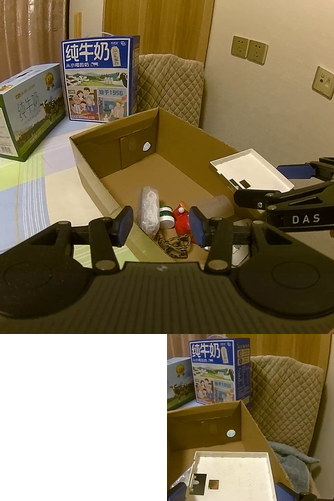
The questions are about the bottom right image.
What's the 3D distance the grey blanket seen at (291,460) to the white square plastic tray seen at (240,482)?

633 millimeters

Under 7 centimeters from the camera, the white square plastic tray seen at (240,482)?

no

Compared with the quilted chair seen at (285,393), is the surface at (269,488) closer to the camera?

yes

